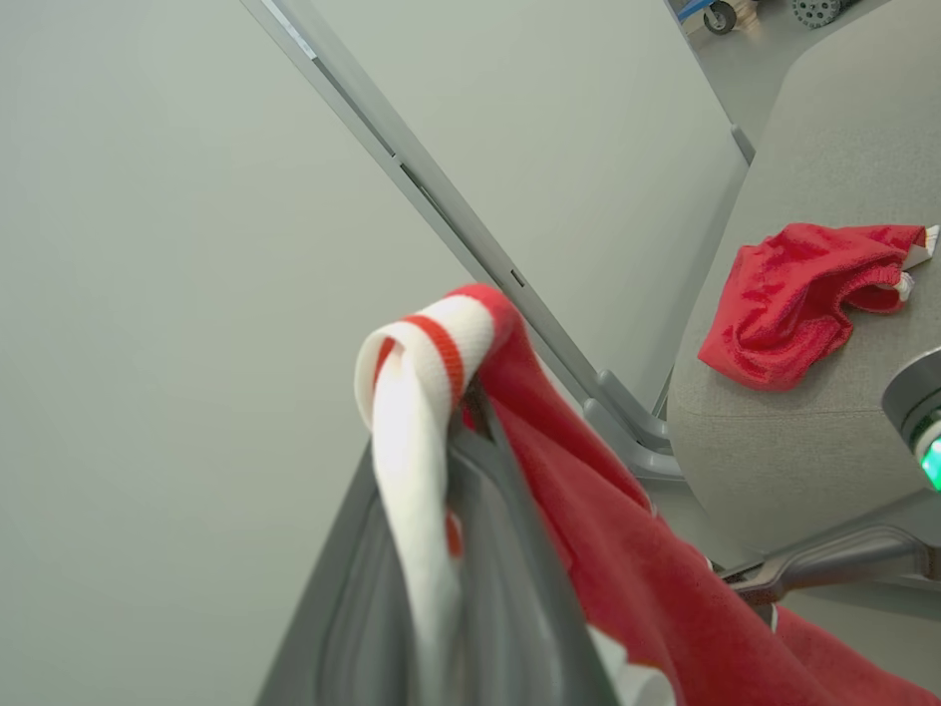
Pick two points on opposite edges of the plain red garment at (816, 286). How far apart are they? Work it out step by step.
Actual span ≈ 15.2 cm
Edges: (777, 391), (839, 228)
Span in pixels = √((839 − 777)² + (391 − 228)²) = 174 px
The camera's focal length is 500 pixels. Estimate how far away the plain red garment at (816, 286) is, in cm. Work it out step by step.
Depth = focal length × actual span / span in pixels = 500 × 15.2 / 174 = 43.7 cm
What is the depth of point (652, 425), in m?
0.856
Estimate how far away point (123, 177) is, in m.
0.475
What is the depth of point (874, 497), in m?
0.414
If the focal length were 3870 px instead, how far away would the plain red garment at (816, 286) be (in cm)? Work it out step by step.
Depth = focal length × actual span / span in pixels = 3870 × 15.2 / 174 = 338.1 cm
